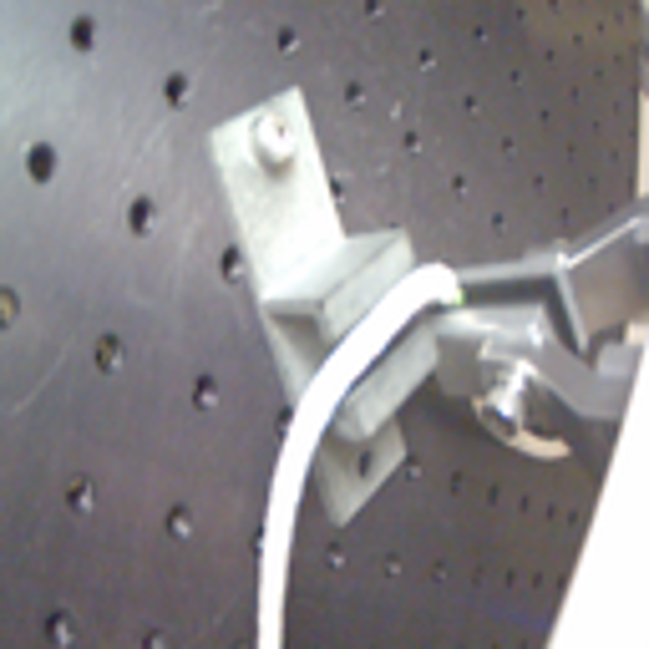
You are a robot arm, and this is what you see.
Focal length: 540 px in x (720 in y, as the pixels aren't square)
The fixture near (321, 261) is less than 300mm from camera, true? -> Yes
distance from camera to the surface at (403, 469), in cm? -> Roughly 16.4cm
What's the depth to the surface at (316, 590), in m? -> Roughly 0.144m
